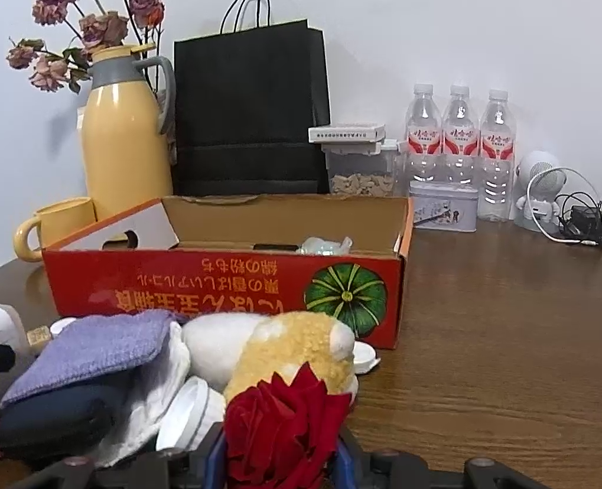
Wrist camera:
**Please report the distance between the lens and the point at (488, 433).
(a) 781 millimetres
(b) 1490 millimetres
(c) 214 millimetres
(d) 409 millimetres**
c

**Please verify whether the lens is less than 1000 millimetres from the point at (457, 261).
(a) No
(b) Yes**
b

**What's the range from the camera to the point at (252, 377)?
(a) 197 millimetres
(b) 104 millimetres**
a

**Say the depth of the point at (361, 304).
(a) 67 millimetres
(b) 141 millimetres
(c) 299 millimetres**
c

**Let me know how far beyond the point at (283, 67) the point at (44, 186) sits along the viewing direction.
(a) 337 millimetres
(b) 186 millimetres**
a

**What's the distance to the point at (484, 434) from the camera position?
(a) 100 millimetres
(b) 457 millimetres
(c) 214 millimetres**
c

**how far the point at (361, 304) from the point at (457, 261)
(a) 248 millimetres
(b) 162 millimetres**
a

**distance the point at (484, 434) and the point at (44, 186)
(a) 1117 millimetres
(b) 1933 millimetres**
a

